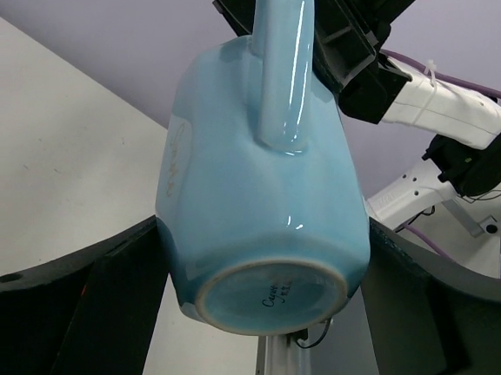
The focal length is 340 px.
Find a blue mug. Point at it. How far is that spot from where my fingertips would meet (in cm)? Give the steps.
Where the fingertips would meet: at (263, 218), depth ≈ 14.9 cm
Blue mug: at (263, 226), depth ≈ 9.0 cm
Ahead = object depth - fingertip depth = 9.0 - 14.9 = -5.9 cm
Right of the fingertips ≈ 0.2 cm
Down from the fingertips ≈ -0.5 cm
Distance = √(ahead² + right² + down²) = √((-5.9)² + 0.2² + (-0.5)²) = 5.9 cm
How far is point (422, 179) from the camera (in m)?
0.503
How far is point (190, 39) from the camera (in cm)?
68.0
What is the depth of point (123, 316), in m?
0.101
